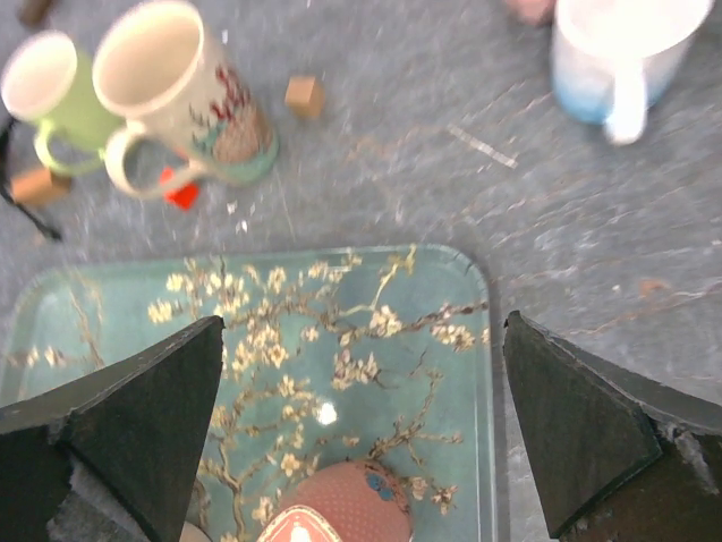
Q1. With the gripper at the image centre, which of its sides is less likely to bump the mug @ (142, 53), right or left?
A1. right

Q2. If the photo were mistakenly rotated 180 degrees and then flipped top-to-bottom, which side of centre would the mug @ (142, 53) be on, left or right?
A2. right

